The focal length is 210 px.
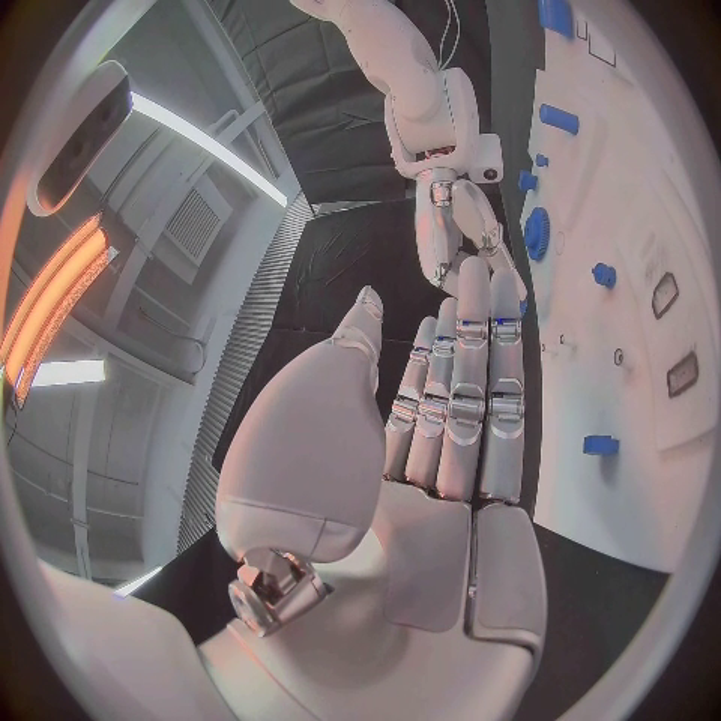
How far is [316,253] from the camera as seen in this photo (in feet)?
4.099

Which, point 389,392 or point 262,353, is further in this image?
point 262,353

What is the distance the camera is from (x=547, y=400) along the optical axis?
0.170 m

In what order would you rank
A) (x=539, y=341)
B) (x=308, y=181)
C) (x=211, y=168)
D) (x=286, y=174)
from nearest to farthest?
(x=539, y=341) → (x=308, y=181) → (x=211, y=168) → (x=286, y=174)

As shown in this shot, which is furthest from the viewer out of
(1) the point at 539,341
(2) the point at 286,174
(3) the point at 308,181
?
(2) the point at 286,174

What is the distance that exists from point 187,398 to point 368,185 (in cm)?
199.3

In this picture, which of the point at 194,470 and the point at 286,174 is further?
the point at 286,174

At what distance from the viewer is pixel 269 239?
1.816 m

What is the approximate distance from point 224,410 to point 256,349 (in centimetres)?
45.9

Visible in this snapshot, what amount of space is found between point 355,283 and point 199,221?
2.010 meters

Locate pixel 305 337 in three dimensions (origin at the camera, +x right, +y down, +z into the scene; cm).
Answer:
(-32.1, -11.2, 109.1)

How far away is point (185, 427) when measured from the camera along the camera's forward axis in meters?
1.357

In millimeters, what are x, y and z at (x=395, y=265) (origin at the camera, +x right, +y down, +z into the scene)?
(149, -370, 921)

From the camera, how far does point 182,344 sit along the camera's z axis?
159.0 cm

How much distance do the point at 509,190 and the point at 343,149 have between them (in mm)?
915

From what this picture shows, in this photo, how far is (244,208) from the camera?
199.7 centimetres

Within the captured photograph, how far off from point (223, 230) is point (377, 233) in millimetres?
2086

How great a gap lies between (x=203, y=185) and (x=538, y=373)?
274.3 centimetres

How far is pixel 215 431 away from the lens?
50.56 inches

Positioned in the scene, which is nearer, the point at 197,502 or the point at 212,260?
the point at 197,502

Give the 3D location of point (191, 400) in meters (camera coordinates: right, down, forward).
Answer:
(-1.546, 0.270, 1.433)

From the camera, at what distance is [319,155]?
89.8cm

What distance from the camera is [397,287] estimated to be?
88.8 centimetres
